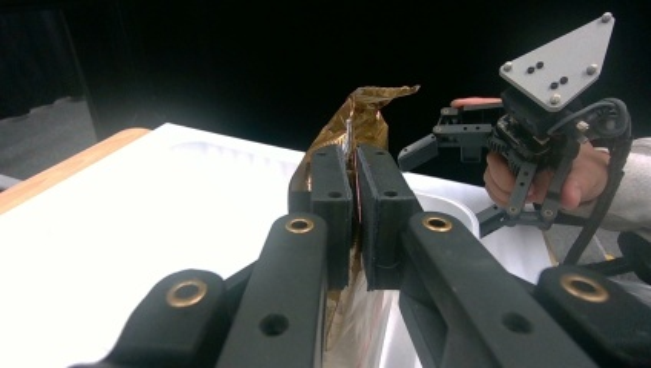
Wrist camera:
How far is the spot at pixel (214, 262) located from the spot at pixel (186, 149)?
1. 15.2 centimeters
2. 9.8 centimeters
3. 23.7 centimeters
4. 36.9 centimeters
2
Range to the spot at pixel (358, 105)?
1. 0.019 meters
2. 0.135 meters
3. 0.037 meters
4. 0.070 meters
2
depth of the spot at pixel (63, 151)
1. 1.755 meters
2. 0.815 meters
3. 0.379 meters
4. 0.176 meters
1
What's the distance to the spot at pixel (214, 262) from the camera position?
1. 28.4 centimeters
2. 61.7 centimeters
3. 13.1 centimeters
1
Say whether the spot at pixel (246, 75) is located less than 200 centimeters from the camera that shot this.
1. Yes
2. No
1
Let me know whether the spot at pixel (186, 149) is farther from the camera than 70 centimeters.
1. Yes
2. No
2
